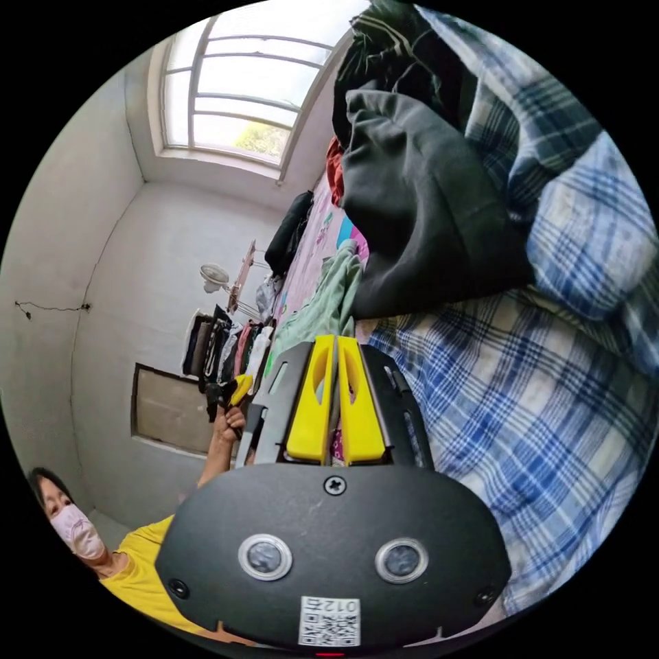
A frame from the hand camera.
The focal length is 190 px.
is the spot at pixel (409, 226) nearer to camera compared to the spot at pixel (171, 345)
Answer yes or no. Answer: yes
Between the spot at pixel (353, 189) and the spot at pixel (263, 225), what's the distance? Measure in m. Answer: 3.04 meters
Is it the spot at pixel (353, 189) or the spot at pixel (263, 225) that's closer to the camera? Answer: the spot at pixel (353, 189)
how far the spot at pixel (171, 345) from the spot at pixel (431, 377)
Measure in m. Answer: 2.94 meters
For the log: distance between the spot at pixel (185, 292) and the spot at pixel (169, 241)? Measure in m. Answer: 0.90 meters
